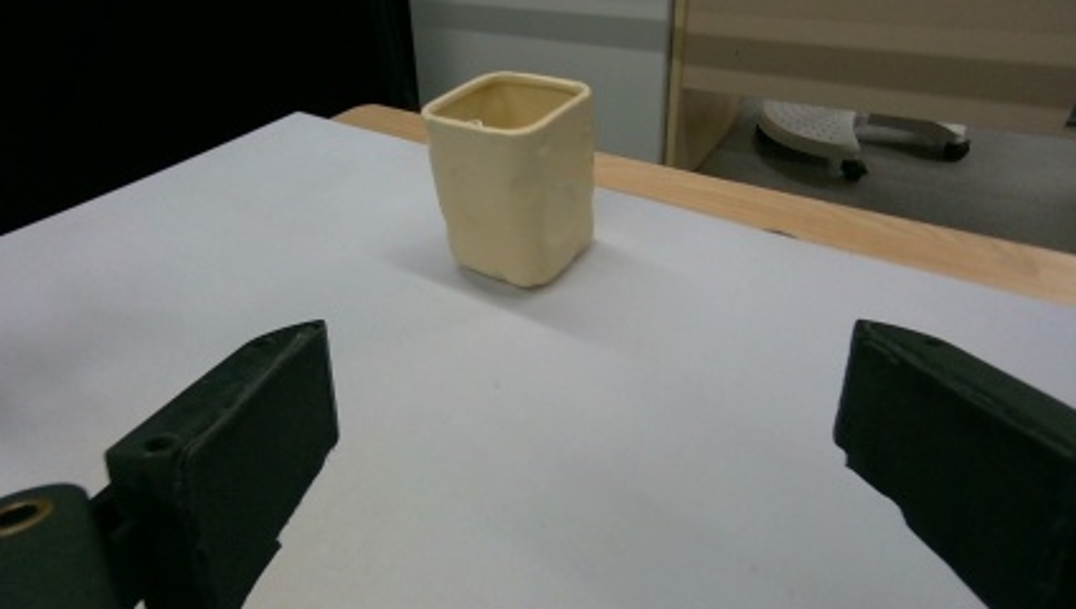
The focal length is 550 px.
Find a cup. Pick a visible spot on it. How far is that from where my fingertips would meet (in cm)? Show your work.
Where the fingertips would meet: at (580, 336), depth ≈ 11.2 cm
Cup: at (508, 227), depth ≈ 31.7 cm
Ahead = object depth - fingertip depth = 31.7 - 11.2 = 20.5 cm
Right of the fingertips ≈ -2.5 cm
Down from the fingertips ≈ -5.1 cm
Distance = √(ahead² + right² + down²) = √(20.5² + (-2.5)² + (-5.1)²) = 21.3 cm
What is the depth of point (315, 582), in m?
0.221
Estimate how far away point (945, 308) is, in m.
0.311
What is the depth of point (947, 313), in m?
0.308
